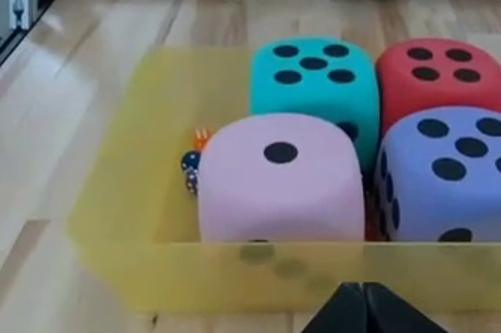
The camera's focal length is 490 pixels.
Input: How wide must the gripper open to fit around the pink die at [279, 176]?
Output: Roughly 7.8 cm.
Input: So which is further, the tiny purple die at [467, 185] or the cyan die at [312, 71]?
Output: The cyan die.
